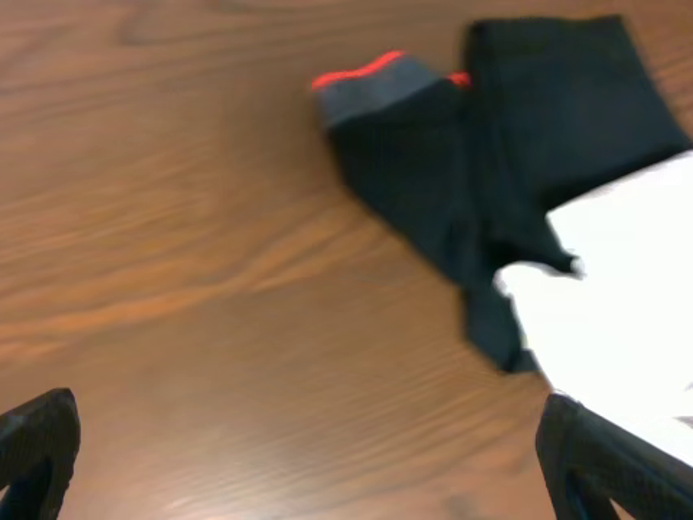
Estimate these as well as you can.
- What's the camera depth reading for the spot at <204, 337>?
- 35.2 cm
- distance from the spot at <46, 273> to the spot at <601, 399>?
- 43.3 cm
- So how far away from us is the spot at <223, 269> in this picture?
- 36.5 cm
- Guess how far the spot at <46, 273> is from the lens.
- 35.5 cm
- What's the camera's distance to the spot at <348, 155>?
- 37.9 cm
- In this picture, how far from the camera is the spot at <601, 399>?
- 35.3 cm
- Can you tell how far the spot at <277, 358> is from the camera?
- 35.2 cm
